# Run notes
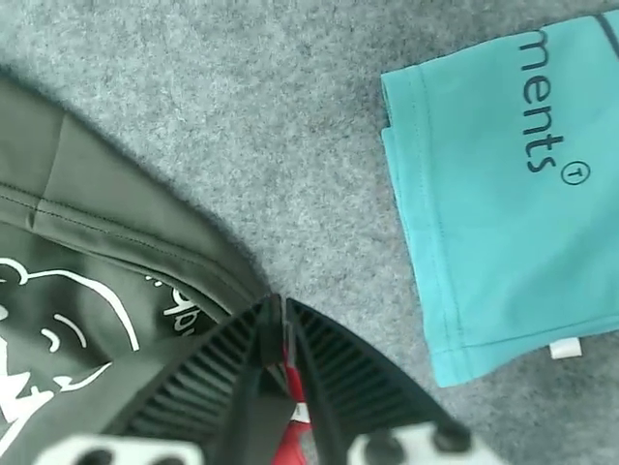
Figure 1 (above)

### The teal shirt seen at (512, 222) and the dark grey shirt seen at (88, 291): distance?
roughly 20.7 cm

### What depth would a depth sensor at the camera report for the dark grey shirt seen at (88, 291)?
roughly 21.1 cm

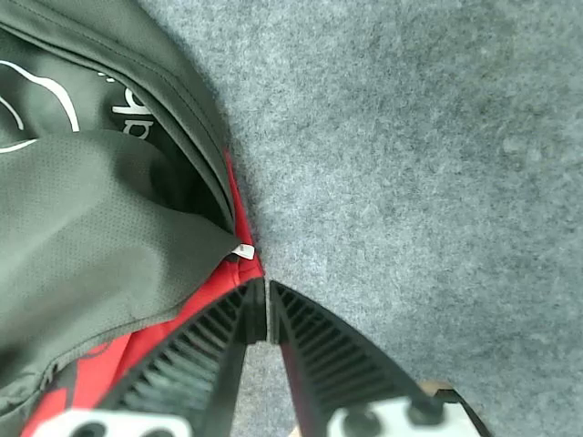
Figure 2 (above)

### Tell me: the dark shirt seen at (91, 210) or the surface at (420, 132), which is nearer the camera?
the dark shirt seen at (91, 210)

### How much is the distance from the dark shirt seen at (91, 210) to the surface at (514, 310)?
roughly 21.8 cm

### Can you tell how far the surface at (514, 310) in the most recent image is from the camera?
roughly 22.9 cm

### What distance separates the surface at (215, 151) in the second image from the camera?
roughly 19.7 cm

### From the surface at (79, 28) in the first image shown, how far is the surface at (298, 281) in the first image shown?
roughly 17.2 cm

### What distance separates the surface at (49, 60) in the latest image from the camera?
roughly 18.9 cm

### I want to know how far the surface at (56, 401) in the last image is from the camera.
roughly 16.3 cm

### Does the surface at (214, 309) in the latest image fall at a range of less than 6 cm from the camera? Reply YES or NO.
NO

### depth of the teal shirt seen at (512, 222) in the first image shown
roughly 21.1 cm

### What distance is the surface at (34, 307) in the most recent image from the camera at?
roughly 15.3 cm

